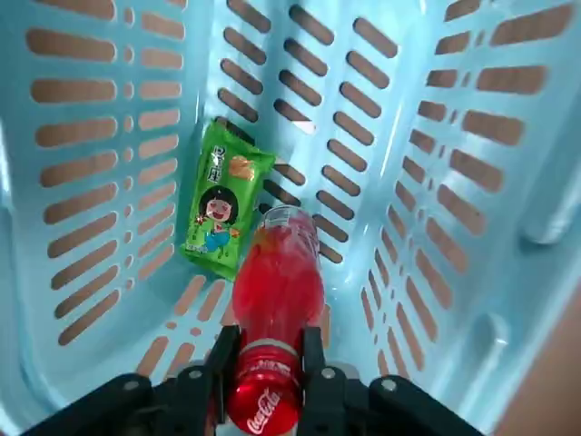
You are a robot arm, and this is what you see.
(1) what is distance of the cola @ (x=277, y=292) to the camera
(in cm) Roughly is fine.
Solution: 16 centimetres.
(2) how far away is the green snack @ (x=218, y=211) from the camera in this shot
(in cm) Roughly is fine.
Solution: 28 centimetres.
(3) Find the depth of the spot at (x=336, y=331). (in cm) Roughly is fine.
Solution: 28 centimetres.
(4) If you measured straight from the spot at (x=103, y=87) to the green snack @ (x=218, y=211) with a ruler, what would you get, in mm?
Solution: 123 millimetres.
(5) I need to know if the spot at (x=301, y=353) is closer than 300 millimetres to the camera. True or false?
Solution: True.
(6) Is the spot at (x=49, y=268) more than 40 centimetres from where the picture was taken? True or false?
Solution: False.
